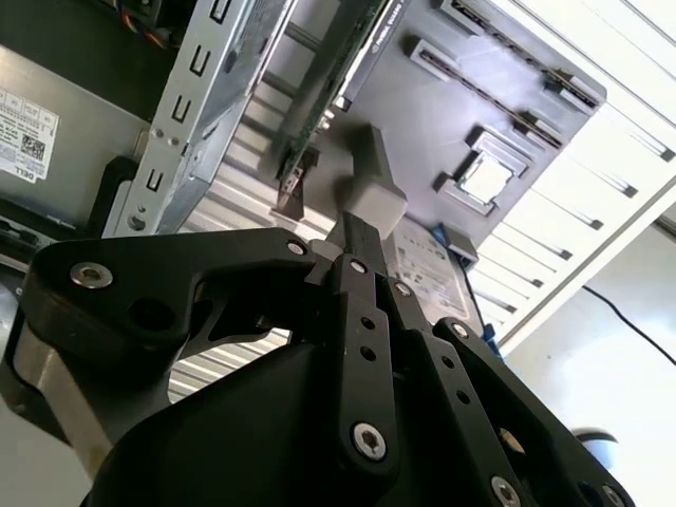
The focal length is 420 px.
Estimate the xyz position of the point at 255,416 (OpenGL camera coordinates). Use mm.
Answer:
(-13, -26, -66)

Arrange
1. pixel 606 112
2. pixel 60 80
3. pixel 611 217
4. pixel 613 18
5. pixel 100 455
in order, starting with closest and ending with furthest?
pixel 100 455 → pixel 60 80 → pixel 613 18 → pixel 606 112 → pixel 611 217

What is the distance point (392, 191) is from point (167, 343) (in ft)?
0.59

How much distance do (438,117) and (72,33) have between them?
25.3 centimetres

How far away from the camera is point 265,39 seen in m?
0.25

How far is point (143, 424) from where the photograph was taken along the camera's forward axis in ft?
0.19

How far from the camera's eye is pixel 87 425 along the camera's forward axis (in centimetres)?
6.2

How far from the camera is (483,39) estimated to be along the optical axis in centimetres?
30.7

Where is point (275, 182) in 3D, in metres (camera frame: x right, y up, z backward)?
(-0.055, 0.063, -0.375)

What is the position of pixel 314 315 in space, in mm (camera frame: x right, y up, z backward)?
(-6, -17, -113)

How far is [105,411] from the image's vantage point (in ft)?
0.20

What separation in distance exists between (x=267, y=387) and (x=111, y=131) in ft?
0.58

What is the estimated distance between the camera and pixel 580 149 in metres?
0.36

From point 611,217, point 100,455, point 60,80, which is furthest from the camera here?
point 611,217

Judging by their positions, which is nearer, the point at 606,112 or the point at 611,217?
the point at 606,112

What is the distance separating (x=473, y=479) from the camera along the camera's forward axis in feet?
0.21

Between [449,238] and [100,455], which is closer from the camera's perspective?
[100,455]

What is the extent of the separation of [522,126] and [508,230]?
0.11 meters

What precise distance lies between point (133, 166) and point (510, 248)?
343 mm

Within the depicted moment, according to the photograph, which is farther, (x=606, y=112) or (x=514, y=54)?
(x=606, y=112)

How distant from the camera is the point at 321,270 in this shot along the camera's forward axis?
0.12 meters

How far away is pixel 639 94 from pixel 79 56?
39.5 centimetres

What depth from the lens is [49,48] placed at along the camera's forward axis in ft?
0.66
